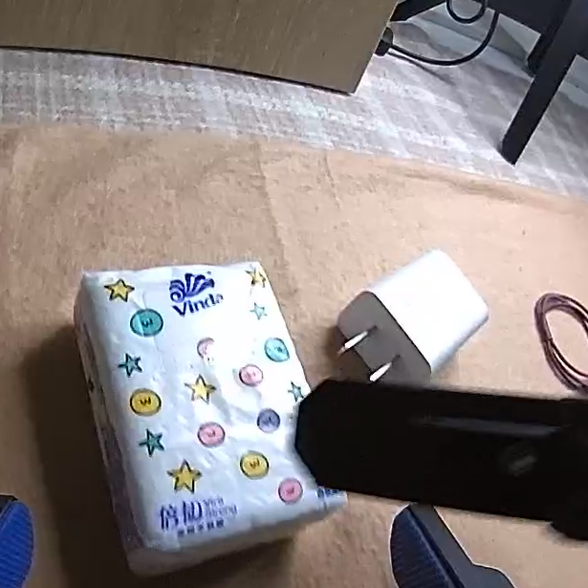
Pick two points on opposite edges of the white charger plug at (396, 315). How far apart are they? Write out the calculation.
Physical size ≈ 3.4 cm
Edge pixels: (371, 285), (439, 368)
Size in pixels = sqrt((439 - 371)^2 + (368 - 285)^2) = 107 px
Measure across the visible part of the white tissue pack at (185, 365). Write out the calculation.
Physical size ≈ 7.4 cm
Edge pixels: (156, 266), (241, 549)
Size in pixels = sqrt((241 - 156)^2 + (549 - 266)^2) = 295 px
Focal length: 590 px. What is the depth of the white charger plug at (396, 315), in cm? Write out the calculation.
Distance = focal length * physical size / size in pixels = 590 * 3.4 / 107 = 18.7 cm
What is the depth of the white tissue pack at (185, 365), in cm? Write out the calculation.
Distance = focal length * physical size / size in pixels = 590 * 7.4 / 295 = 14.8 cm
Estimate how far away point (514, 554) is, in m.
0.180
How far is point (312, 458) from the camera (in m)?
0.100
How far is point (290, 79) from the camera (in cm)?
27.0
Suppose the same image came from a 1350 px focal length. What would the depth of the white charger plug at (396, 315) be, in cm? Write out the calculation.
Distance = focal length * physical size / size in pixels = 1350 * 3.4 / 107 = 42.9 cm
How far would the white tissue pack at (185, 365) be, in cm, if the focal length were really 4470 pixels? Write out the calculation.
Distance = focal length * physical size / size in pixels = 4470 * 7.4 / 295 = 112.1 cm
